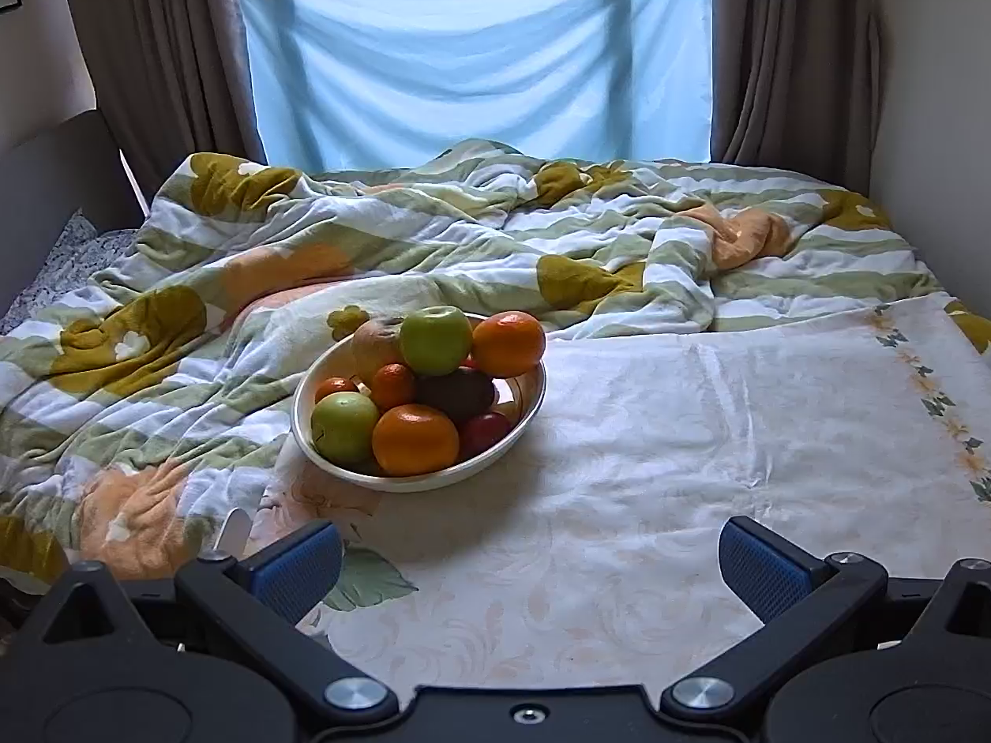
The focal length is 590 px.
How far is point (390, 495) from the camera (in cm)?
39.8
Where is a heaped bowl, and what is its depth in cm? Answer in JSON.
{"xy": [527, 388], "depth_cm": 44.5}
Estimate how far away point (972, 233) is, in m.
0.923
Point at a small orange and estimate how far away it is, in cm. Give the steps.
Pixel: (509, 342)
Edges: (472, 344), (545, 344)
Size in pixels = 545 - 472 = 73 px
Actual size: about 5.2 cm
Distance from the camera = focal length * actual size / size in pixels = 590 * 5.2 / 73 = 42.0 cm
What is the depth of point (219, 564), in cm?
9.2
